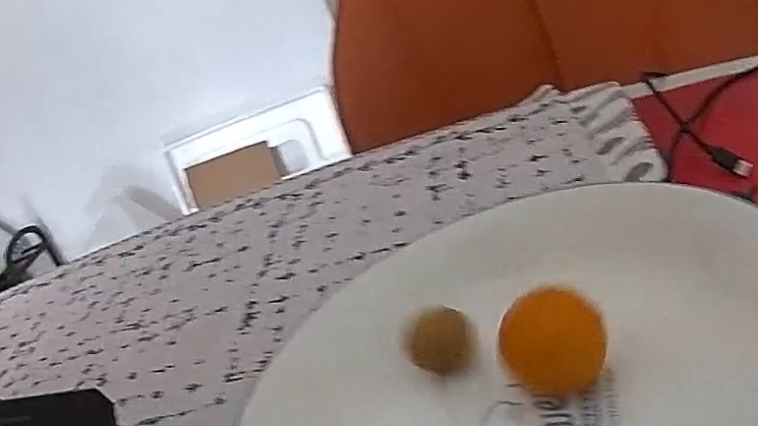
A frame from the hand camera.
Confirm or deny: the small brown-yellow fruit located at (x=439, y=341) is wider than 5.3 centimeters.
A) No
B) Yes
A
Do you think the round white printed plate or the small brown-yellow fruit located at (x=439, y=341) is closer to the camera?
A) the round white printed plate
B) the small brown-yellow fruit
A
